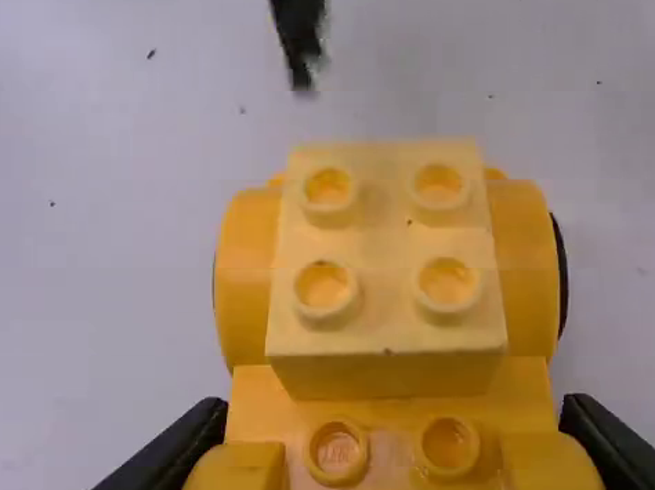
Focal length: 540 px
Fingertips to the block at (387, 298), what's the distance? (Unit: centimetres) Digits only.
3

